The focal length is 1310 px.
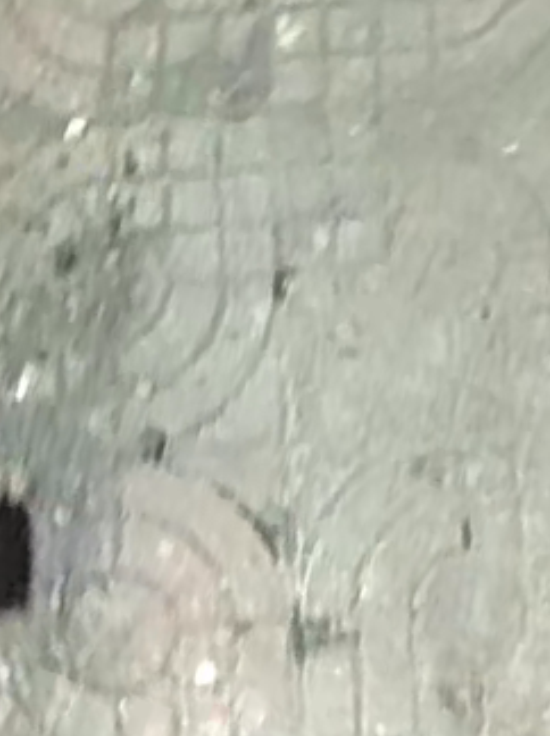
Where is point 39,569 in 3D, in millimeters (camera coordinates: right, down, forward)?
(-170, 144, 1005)

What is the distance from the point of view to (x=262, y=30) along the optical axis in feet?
3.31

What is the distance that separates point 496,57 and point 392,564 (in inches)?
15.23

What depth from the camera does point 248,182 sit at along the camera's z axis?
1.00 meters

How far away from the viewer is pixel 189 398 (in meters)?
1.00

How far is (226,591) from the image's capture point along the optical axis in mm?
976

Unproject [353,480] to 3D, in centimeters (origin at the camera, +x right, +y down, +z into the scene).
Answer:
(5.8, 8.1, 96.9)

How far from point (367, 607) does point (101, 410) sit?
0.801 ft

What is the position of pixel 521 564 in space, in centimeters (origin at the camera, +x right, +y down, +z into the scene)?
(17.7, 13.9, 94.8)

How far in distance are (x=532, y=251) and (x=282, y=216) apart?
7.52 inches

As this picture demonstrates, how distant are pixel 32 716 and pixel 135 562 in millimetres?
128

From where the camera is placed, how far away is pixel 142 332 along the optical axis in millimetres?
1009

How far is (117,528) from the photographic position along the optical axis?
0.99m

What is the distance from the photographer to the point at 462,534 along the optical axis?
3.132ft

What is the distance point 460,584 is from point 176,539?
0.21m

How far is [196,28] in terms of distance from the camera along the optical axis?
3.346 ft

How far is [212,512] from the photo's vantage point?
982mm
